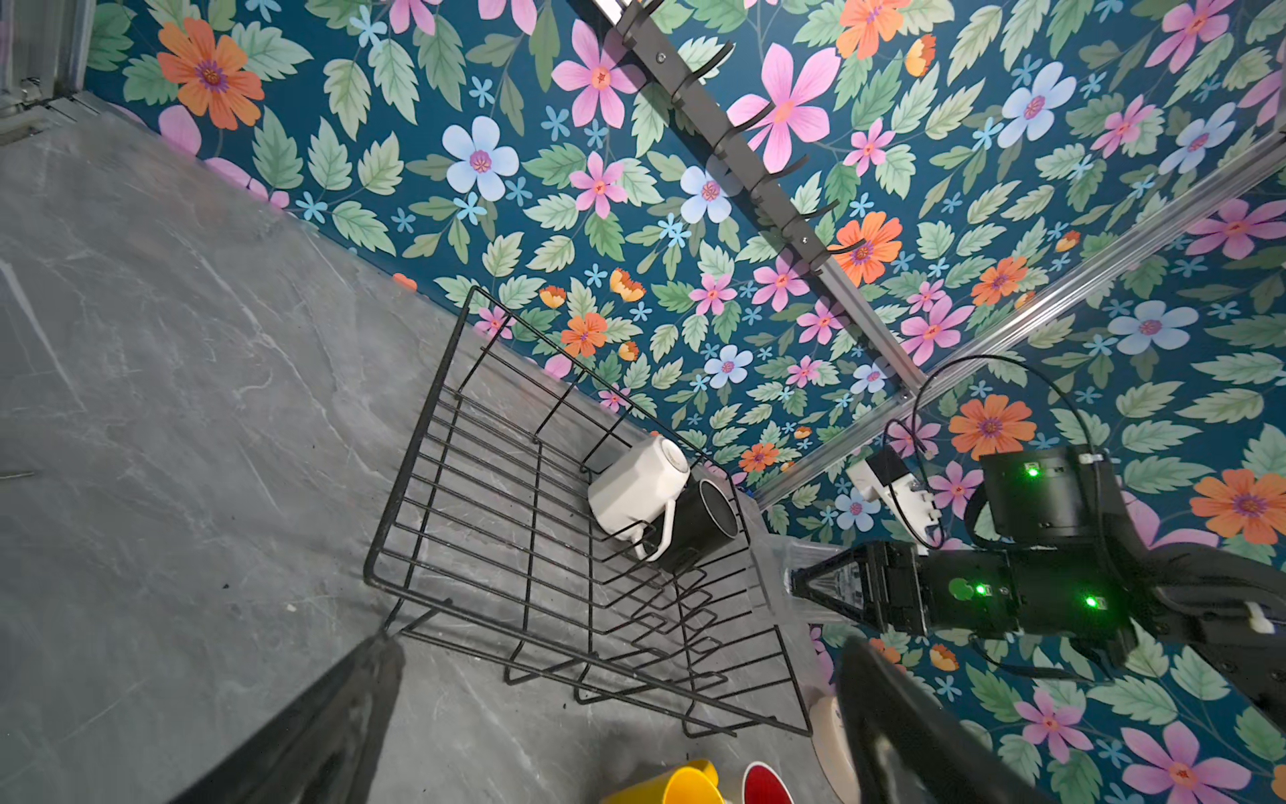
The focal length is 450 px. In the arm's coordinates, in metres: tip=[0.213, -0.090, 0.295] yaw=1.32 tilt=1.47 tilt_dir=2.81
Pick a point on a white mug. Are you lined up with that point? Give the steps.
White mug: at (636, 490)
Where the gripper would land if it went straight down: below the image
Gap right in the image: about 0.199 m
Gap up in the image: about 0.329 m
Image right, in the arm's axes = (cos(yaw), sin(yaw)) = (cos(1.32), sin(1.32)) = (0.248, 0.969)
Image up, in the arm's axes = (-sin(yaw), cos(yaw)) = (-0.969, 0.248)
Move = gap right * image right + gap up * image up = 0.199 * (0.248, 0.969) + 0.329 * (-0.969, 0.248) = (-0.269, 0.274) m
New position = tip + move = (0.213, -0.090) + (-0.269, 0.274) = (-0.056, 0.184) m
Distance to move = sqrt((-0.269)^2 + 0.274^2) = 0.384 m
Lined up (within 0.02 m)? 0.384 >= 0.02, so no
